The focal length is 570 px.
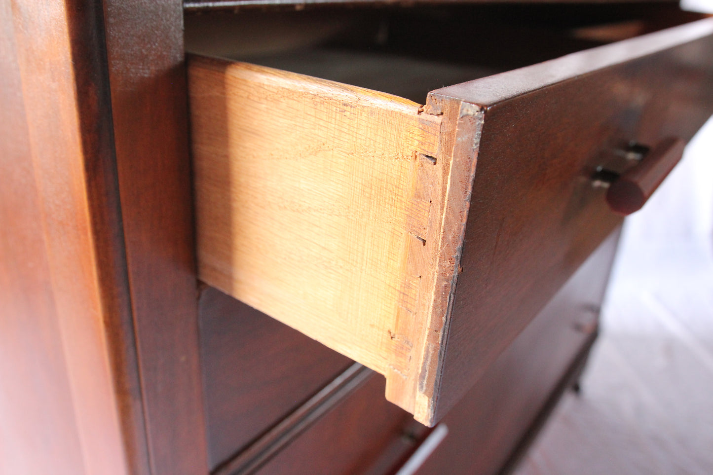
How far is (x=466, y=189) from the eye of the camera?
20 centimetres

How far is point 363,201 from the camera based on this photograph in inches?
9.5

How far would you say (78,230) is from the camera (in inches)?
11.4

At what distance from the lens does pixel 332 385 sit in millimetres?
464

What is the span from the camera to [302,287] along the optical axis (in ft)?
0.95

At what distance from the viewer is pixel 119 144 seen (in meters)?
0.27

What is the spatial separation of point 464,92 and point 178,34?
0.16 meters

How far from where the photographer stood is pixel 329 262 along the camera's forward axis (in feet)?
0.88

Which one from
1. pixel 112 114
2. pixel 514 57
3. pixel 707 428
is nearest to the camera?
pixel 112 114

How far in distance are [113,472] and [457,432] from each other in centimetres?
41

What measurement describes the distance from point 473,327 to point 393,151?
0.09 metres

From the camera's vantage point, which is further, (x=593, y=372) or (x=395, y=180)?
(x=593, y=372)

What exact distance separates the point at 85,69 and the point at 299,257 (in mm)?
128

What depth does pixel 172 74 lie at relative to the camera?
0.28 m

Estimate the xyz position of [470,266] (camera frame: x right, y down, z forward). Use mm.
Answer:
(45, 11, 224)

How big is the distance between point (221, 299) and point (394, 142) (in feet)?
0.63

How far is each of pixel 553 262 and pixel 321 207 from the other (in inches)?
5.9

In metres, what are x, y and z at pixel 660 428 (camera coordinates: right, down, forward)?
(0.63, 0.40, 1.17)

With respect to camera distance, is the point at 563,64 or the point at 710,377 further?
the point at 710,377

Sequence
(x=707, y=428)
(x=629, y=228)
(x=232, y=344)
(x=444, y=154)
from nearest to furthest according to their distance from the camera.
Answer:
(x=444, y=154)
(x=232, y=344)
(x=707, y=428)
(x=629, y=228)

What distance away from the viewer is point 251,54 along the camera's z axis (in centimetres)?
47

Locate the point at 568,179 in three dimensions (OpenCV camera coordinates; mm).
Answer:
(111, -31, 297)

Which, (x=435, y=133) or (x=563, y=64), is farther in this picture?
(x=563, y=64)
